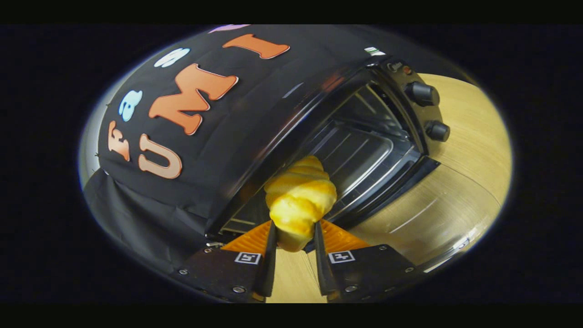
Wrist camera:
distance between the oven door located at <391, 191> and the golden croissant located at <300, 200> (millimeters): 146
the golden croissant located at <300, 200> distance from viewpoint (millimeters): 128
closer one (the oven door located at <391, 191>, point <266, 263>): point <266, 263>
nearer the camera, point <201, 138> or point <402, 119>: point <402, 119>
depth of point <185, 135> (millimeters): 595
greater camera distance (point <332, 101>, point <201, 182>): point <201, 182>
